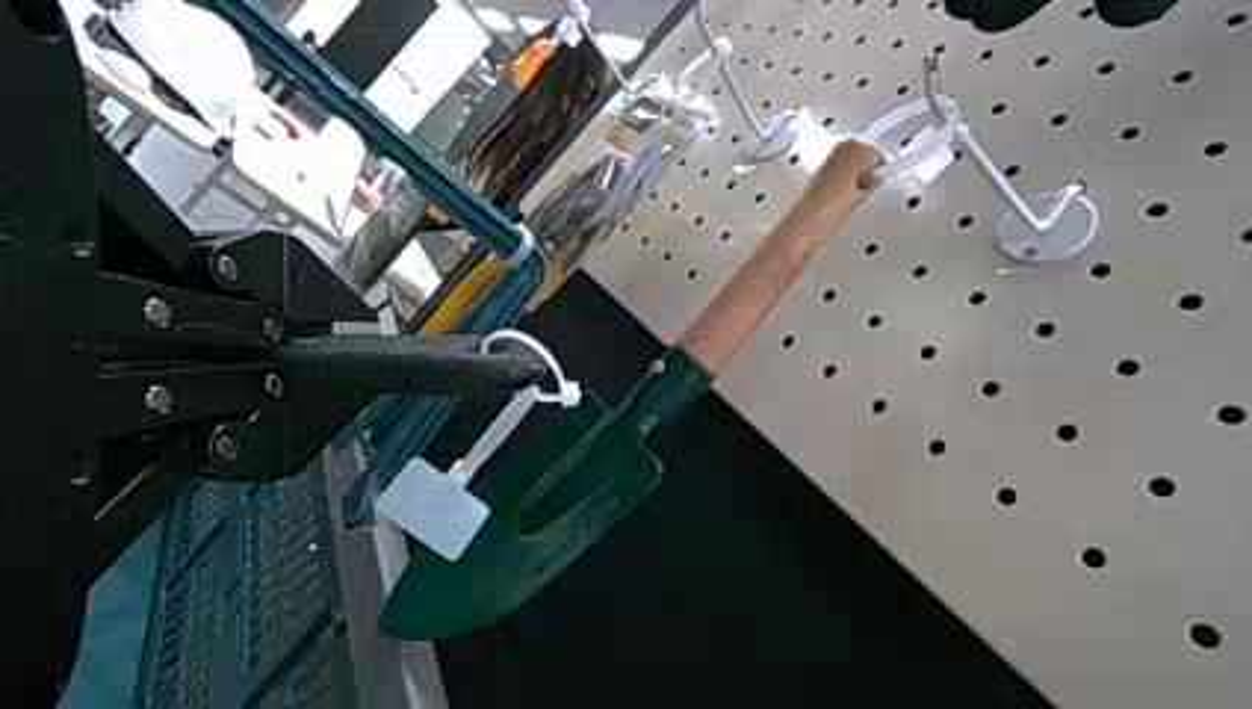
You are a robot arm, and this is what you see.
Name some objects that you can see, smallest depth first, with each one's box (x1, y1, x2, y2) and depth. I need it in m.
- green garden trowel: [381, 142, 883, 641]; 0.201 m
- white pegboard: [588, 0, 1252, 709]; 0.211 m
- white pegboard hook: [924, 56, 1098, 263]; 0.247 m
- white pegboard hook: [694, 0, 800, 162]; 0.381 m

